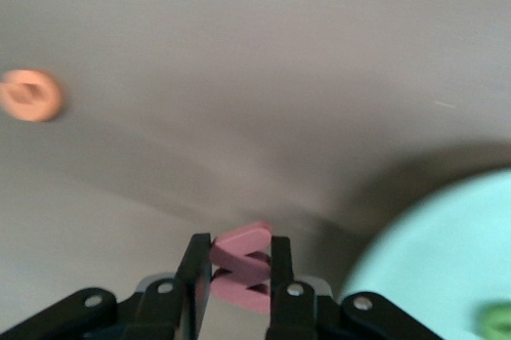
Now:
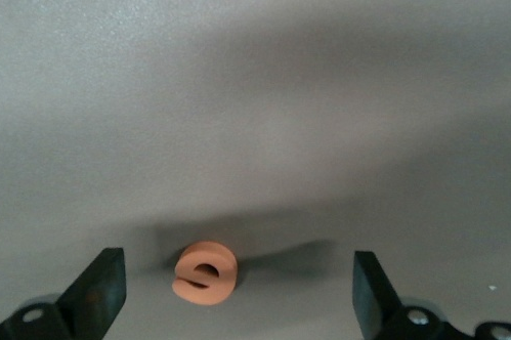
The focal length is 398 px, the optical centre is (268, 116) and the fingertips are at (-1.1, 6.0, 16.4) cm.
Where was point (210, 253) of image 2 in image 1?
[42, 82]
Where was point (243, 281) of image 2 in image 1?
[54, 120]
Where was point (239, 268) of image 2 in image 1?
[60, 109]
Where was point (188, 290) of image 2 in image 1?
[6, 96]
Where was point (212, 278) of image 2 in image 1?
[31, 99]
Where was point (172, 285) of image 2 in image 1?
out of view
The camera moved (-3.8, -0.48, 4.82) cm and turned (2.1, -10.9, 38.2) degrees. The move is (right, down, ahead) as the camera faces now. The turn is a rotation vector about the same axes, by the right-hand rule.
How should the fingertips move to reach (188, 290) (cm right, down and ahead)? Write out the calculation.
Match in image 1: (6, 96)
Lens distortion: small
With the camera's turn undone = (6, 96) rotated by (-2.1, 10.9, -38.2) degrees = (141, 240)
Disparity in y = 240 - 290 = -50 px
Pixels from centre = 240 - 116 = 124 px
Depth = (focal length * move down - pixels from centre * move ahead) / disparity = (398 * (-0.48) - 124 * 4.82) / (-50) = (-191.04 - 597.68) / (-50) = -788.72 / (-50) = 15.8 cm
Right of the camera = (x - centre x) * depth / focal length = (188 - 268) * 15.8 / 398 = -3.2 cm
Down from the camera = (y - centre y) * depth / focal length = (290 - 116) * 15.8 / 398 = 6.9 cm
From the fingertips = (right, down, depth) - fingertips = (-3.2, 6.9, 15.8) - (-1.1, 6.0, 16.4) = (-2.1, 0.9, -0.6) cm
Between the fingers? maybe
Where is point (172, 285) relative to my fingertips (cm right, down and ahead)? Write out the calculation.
Match in image 1: out of view, so can't triangulate
Depth by eye: about 16.2 cm
Right of the camera = (x - centre x) * depth / focal length = (172 - 268) * 16.2 / 398 = -3.9 cm
Down from the camera = (y - centre y) * depth / focal length = (285 - 116) * 16.2 / 398 = 6.9 cm
From the fingertips = (right, down, depth) - fingertips = (-3.9, 6.9, 16.2) - (-1.1, 6.0, 16.4) = (-2.8, 0.9, -0.2) cm
Between the fingers? maybe
